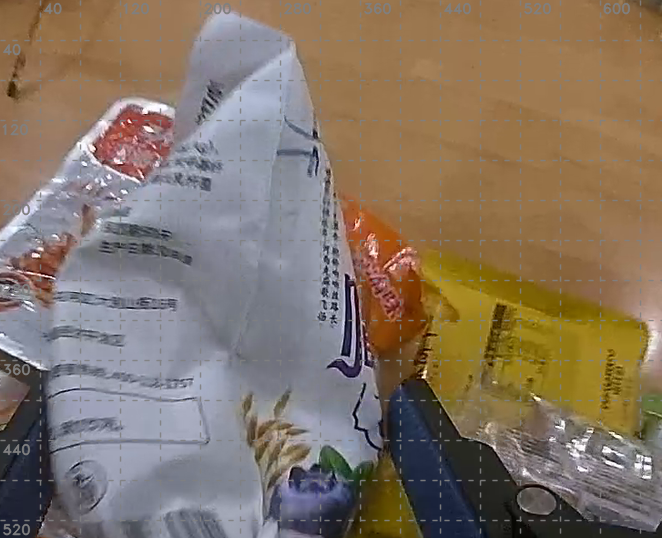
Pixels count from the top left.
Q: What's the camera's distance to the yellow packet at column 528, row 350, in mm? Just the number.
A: 154
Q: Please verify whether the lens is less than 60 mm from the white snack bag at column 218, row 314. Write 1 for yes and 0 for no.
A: 0
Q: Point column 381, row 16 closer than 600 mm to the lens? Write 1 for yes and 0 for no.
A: 1
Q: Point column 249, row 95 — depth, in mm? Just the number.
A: 110
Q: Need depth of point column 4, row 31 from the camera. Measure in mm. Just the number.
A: 289
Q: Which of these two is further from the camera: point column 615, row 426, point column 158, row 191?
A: point column 615, row 426
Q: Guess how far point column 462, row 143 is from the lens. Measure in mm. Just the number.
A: 230
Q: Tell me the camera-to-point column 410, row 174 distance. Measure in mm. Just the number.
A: 219
